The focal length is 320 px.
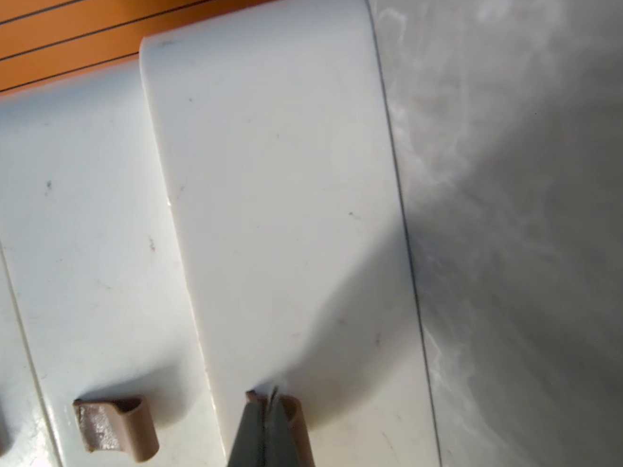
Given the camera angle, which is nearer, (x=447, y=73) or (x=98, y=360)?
(x=447, y=73)

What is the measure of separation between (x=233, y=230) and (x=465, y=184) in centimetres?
6.1

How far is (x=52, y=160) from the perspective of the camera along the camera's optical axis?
9.6 centimetres

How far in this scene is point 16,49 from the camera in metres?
0.327

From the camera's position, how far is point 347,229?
0.102 metres

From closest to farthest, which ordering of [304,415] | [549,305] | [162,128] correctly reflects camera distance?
[549,305]
[162,128]
[304,415]

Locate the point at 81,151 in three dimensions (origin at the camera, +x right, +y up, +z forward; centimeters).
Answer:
(-7.7, 2.6, 9.7)

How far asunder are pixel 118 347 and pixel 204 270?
1.89 inches

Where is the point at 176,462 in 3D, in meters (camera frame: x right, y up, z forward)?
(-0.053, -0.085, 0.118)

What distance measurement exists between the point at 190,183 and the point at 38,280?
69mm

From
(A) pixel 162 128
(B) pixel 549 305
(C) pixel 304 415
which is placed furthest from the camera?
(C) pixel 304 415

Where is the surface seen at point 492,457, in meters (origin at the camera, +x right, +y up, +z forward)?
(0.042, -0.050, 0.082)

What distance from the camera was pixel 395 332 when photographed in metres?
0.110

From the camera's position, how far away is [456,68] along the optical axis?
0.066 metres

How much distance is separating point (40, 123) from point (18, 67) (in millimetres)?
392

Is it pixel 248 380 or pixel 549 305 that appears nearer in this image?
pixel 549 305

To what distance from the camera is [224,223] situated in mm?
95

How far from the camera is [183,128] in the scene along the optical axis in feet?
0.292

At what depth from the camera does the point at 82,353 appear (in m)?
0.106

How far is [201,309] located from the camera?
0.322ft

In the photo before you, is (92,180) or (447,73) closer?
(447,73)

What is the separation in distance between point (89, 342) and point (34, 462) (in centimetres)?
5.6
